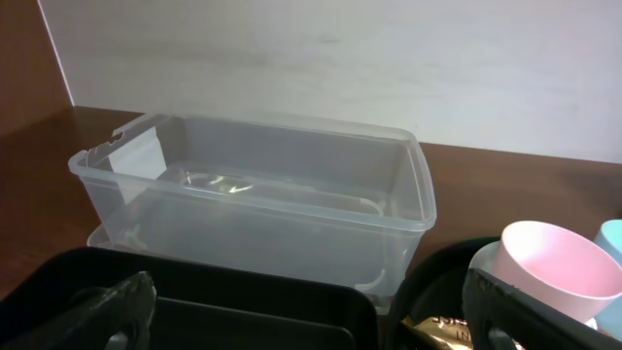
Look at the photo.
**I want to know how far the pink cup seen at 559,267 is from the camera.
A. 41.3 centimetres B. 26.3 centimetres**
B

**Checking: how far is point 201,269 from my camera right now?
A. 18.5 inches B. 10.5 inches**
B

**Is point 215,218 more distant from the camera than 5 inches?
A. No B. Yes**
B

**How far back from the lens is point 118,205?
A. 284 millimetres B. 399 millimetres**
A

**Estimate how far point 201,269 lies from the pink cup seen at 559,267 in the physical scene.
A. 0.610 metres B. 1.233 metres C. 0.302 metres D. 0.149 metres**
C

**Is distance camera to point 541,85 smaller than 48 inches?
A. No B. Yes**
B

